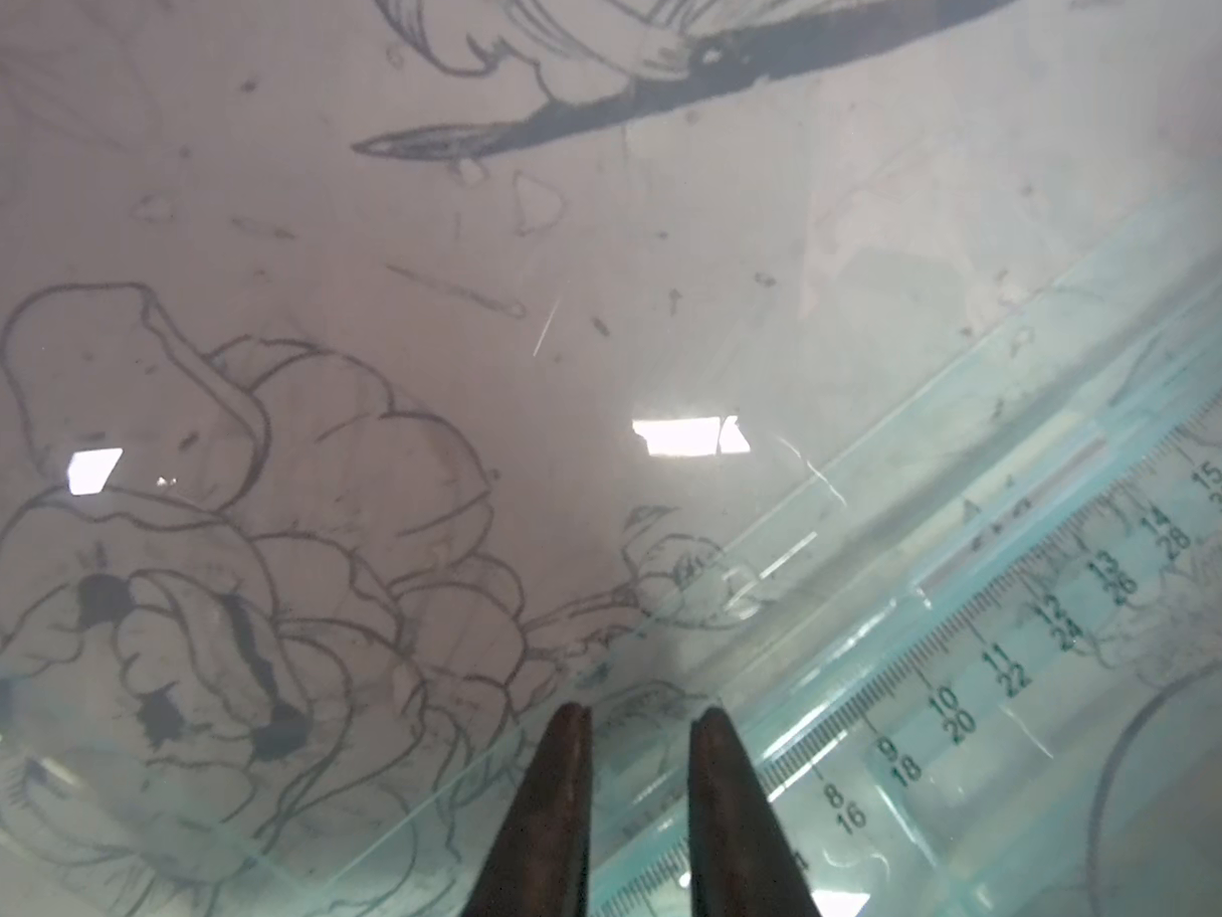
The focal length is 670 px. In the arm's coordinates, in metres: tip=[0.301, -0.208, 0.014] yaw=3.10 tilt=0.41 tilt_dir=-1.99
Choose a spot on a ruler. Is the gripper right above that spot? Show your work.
Ruler: at (1001, 631)
Going straight down, the gripper lands at: (643, 732)
Error right in the image ≈ 0.055 m
Error up in the image ≈ 0.011 m
Image right, in the arm's axes = (cos(yaw), sin(yaw)) = (cos(3.10), sin(3.10)) = (-0.999, 0.042)
Image up, in the arm's axes = (-sin(yaw), cos(yaw)) = (-0.042, -0.999)
Move = error right × image right + error up × image up = 0.055 × (-0.999, 0.042) + 0.011 × (-0.042, -0.999) = (-0.055, -0.009) m
New position = tip + move = (0.301, -0.208) + (-0.055, -0.009) = (0.246, -0.217) m
Distance to move = √((-0.055)² + (-0.009)²) = 0.056 m
Lined up (within 0.02 m)? 0.056 ≥ 0.02, so no
